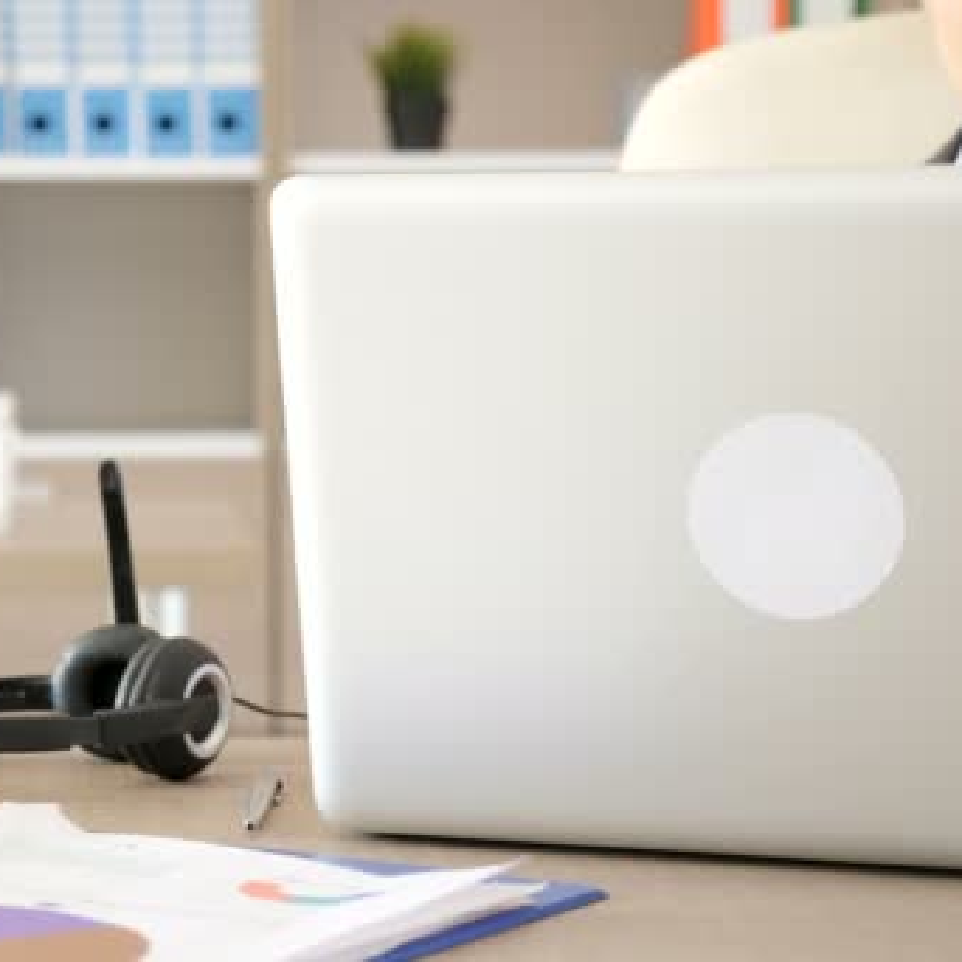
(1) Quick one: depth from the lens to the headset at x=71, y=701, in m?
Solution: The depth is 1.689 meters.
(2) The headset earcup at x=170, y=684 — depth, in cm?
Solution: Roughly 165.1 centimeters.
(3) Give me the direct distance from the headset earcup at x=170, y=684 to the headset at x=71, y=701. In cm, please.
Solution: Roughly 6.2 centimeters in a straight line.
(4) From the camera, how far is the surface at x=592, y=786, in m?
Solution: Estimated at 1.463 meters.
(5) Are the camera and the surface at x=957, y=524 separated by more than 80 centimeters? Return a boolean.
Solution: true
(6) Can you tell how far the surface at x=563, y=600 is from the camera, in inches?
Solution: Somewhere near 56.7 inches.
